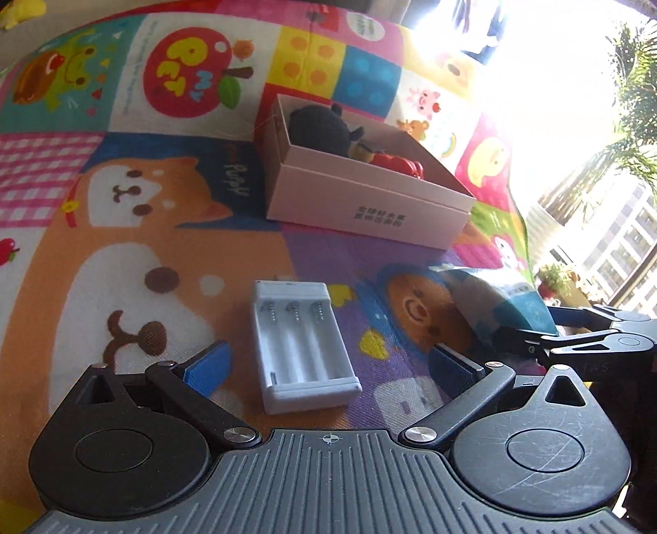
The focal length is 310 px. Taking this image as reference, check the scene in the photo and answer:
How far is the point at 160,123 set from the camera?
0.31 meters

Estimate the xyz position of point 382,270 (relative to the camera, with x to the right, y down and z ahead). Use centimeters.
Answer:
(4.5, -0.1, 25.6)

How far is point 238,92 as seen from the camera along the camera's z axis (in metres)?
0.34

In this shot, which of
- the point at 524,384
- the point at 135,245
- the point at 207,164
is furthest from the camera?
the point at 207,164

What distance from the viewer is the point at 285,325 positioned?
17.1 cm

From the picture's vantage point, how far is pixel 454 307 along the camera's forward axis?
25.2cm

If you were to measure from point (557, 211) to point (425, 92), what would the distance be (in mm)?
1478

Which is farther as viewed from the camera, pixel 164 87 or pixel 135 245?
pixel 164 87

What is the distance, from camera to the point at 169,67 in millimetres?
288

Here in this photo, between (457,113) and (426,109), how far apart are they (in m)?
0.08

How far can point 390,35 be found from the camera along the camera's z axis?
39.2cm

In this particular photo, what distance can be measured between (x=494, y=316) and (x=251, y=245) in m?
0.20

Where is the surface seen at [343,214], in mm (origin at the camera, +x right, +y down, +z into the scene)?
(12, -49, 261)

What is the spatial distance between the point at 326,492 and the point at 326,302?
0.14 meters

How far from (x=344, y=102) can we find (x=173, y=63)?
25.1 centimetres

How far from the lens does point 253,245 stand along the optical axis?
22.5 cm

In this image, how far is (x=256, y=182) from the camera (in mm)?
295

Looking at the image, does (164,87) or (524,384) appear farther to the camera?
(164,87)

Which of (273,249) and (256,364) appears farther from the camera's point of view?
(273,249)

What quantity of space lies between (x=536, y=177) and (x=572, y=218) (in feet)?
1.17

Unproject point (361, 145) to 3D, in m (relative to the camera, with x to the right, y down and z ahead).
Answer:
(0.041, -0.157, 0.359)

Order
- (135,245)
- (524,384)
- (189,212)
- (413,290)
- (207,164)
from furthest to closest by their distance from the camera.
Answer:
(207,164) → (413,290) → (189,212) → (135,245) → (524,384)

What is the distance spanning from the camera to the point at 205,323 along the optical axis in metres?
0.16
